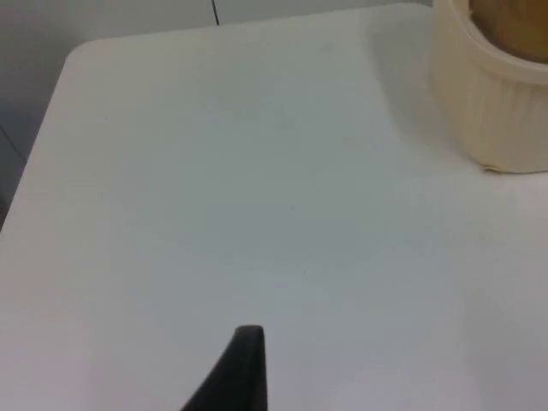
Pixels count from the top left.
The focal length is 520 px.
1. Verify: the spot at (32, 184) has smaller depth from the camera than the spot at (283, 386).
No
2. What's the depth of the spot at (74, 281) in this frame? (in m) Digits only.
0.478
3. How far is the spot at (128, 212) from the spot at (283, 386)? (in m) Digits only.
0.242
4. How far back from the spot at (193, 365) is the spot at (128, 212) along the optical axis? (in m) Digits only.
0.114
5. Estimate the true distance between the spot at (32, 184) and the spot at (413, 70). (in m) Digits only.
0.454
